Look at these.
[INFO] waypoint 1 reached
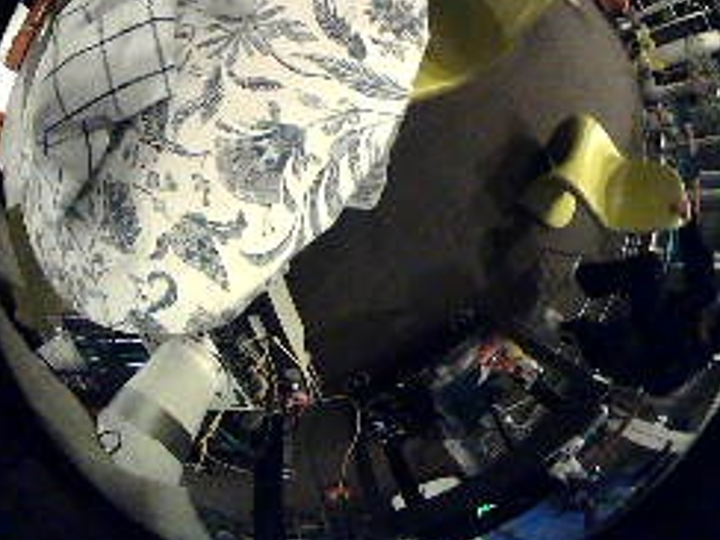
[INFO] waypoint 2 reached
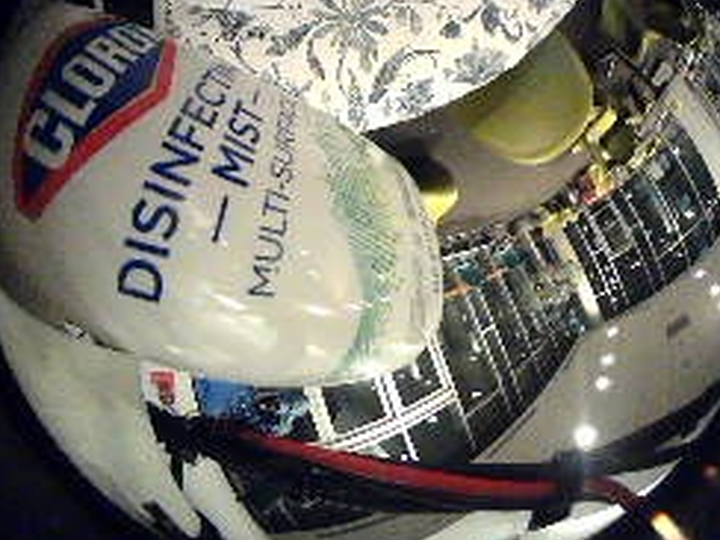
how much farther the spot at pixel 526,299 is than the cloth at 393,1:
160 inches
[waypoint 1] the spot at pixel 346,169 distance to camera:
8 inches
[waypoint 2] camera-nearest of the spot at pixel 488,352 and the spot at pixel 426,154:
The spot at pixel 426,154
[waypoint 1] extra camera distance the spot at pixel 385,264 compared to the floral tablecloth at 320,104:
35 inches
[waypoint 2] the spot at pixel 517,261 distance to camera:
157 inches
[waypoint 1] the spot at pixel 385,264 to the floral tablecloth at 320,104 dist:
36 inches
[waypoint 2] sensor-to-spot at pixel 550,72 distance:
13 inches
